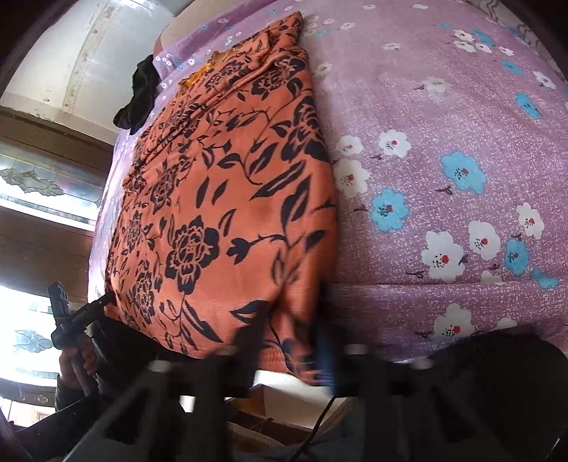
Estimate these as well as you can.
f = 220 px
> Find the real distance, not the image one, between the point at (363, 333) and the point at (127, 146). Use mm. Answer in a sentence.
The distance of the point at (363, 333) from the point at (127, 146) is about 935 mm.
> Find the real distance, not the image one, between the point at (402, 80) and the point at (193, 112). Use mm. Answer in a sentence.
The distance of the point at (402, 80) from the point at (193, 112) is about 294 mm.
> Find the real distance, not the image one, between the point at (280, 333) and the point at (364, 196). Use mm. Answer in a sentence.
The distance of the point at (280, 333) from the point at (364, 196) is about 90 mm.
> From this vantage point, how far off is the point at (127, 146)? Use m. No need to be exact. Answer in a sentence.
In camera coordinates, the point at (127, 146) has a depth of 0.60 m.
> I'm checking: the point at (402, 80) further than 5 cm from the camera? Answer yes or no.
Yes
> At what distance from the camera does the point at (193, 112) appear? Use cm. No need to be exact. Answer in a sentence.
The estimated depth of the point at (193, 112) from the camera is 27 cm.
